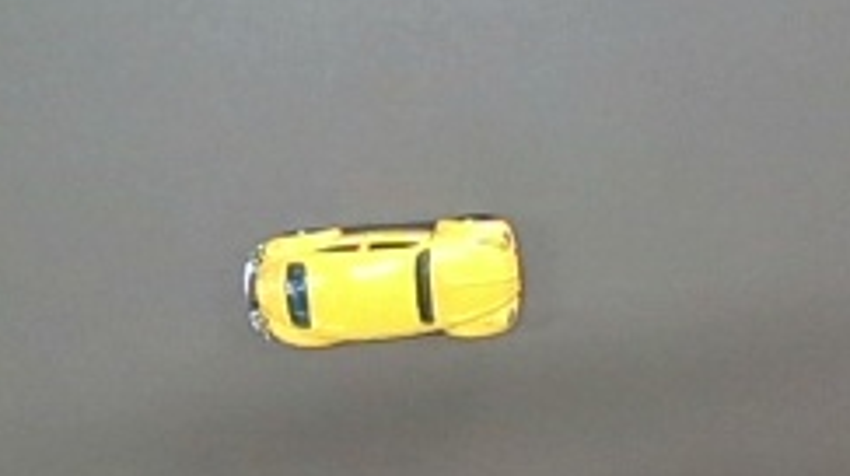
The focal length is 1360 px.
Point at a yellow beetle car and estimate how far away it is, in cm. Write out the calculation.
Location: (337, 285)
Endpoints: (246, 287), (518, 274)
Span in pixels = √((518 - 246)² + (287 - 274)²) = 272 px
Physical span ≈ 10.9 cm
Distance from the camera = focal length × physical span / span in pixels = 1360 × 10.9 / 272 = 54.5 cm
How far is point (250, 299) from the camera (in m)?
0.557
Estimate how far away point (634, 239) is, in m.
0.563
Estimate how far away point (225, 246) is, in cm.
55.6
